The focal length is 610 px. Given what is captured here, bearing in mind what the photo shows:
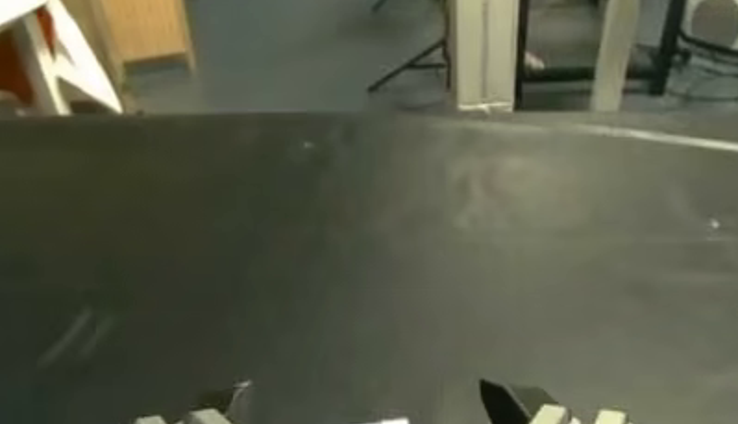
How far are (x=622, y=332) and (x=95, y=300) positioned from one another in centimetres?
29.9

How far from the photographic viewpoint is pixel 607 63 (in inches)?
53.69

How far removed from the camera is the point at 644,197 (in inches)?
15.94

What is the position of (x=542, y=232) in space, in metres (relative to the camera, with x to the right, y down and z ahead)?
(0.107, 0.013, 0.382)

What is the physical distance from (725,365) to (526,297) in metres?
0.099

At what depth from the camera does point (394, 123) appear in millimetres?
506

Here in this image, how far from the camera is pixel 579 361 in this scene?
0.300 m

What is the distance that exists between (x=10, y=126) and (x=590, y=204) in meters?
0.510

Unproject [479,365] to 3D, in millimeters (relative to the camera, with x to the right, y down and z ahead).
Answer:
(55, 77, 302)

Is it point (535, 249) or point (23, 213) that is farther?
point (23, 213)

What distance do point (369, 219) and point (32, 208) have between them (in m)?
0.255

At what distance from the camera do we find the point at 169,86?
2.609 metres

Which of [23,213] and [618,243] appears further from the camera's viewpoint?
[23,213]

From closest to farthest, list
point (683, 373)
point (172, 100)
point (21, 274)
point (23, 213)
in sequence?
point (683, 373) < point (21, 274) < point (23, 213) < point (172, 100)

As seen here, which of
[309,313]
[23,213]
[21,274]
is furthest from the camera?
[23,213]

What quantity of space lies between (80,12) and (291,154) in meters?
1.950

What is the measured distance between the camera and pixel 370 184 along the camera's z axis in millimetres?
436

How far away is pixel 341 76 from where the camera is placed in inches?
100.63

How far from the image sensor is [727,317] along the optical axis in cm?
31.7

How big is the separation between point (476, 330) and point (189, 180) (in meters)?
0.252

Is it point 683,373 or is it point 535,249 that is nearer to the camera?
point 683,373

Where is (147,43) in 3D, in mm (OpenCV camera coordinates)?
(-947, -713, 2593)

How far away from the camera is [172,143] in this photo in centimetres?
50.8
